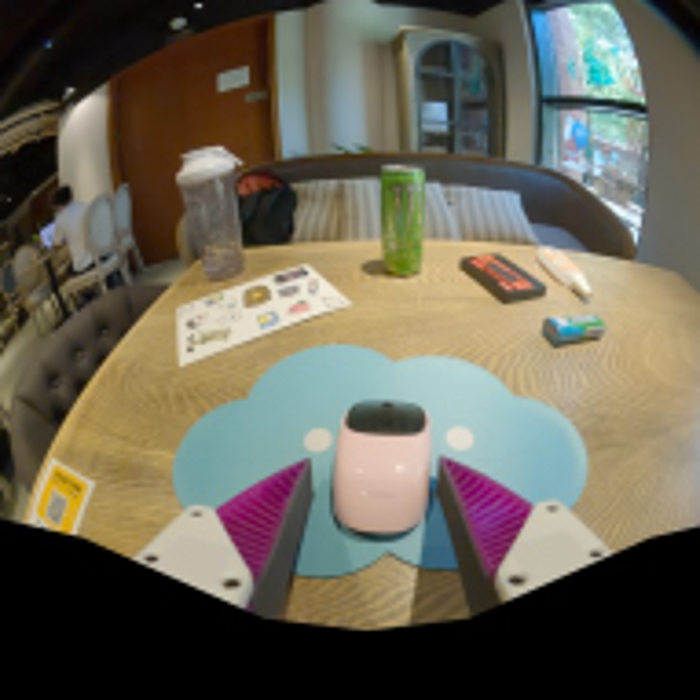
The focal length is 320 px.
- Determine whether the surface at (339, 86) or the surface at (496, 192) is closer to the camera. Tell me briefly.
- Looks like the surface at (496, 192).
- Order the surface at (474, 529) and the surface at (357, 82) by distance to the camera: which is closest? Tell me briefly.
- It looks like the surface at (474, 529) is nearer.
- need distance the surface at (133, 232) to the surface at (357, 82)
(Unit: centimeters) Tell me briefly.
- Just about 265 cm.
